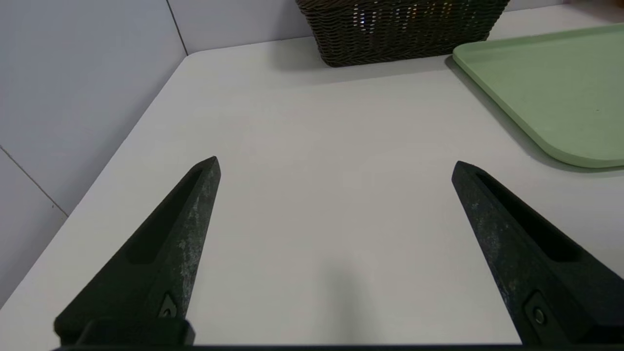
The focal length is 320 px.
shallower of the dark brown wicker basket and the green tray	the green tray
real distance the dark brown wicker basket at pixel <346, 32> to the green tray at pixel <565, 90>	10.3 in
